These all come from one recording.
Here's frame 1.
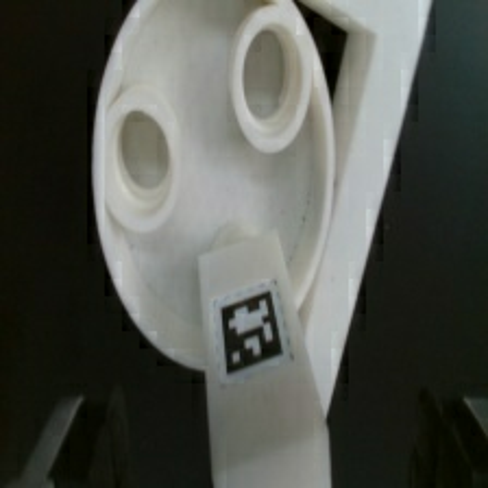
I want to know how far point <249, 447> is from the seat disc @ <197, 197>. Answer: 8.0 cm.
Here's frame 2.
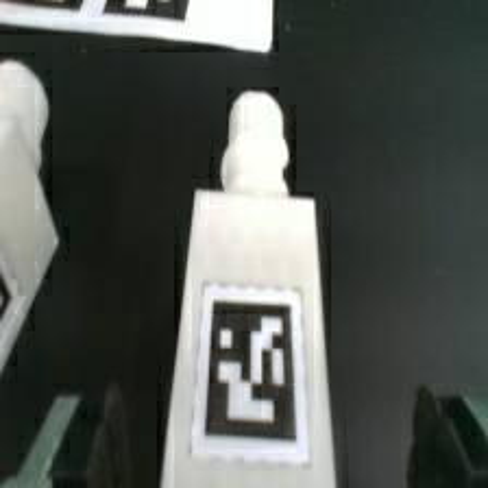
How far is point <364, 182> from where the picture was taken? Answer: 15.3 cm.
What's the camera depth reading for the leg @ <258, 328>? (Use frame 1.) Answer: 12.9 cm.
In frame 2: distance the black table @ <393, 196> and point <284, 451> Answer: 10.3 cm.
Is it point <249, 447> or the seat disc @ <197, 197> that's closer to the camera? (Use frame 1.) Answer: Point <249, 447>.
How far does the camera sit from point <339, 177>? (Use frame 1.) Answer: 15.7 cm.
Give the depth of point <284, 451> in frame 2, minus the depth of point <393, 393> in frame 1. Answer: -14.6 cm.
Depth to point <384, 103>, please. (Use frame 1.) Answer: 15.0 cm.
